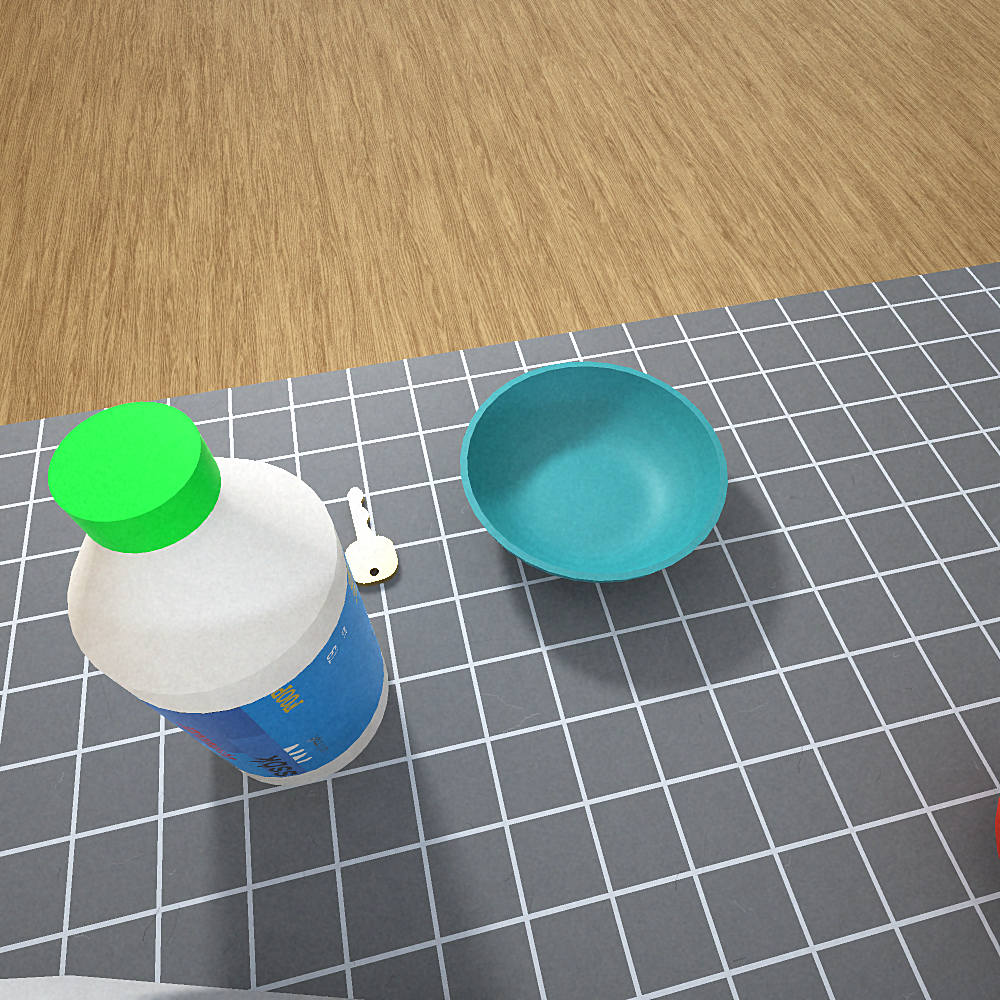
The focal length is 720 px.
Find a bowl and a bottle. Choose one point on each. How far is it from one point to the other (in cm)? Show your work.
Bowl: pixel (593, 471), depth ≈ 33.0 cm
Bottle: pixel (218, 595), depth ≈ 16.2 cm
Difference across the image ≈ 11.2 cm
Depth difference = 33.0 - 16.2 = 16.8 cm
Straight-line distance = sqrt(difference across the image^2 + depth difference^2) = sqrt(11.2^2 + 16.8^2) = 20.2 cm
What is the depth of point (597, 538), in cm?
31.2
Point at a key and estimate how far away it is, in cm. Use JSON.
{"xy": [369, 548], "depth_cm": 30.8}
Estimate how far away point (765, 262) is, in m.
1.686
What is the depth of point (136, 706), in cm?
27.5
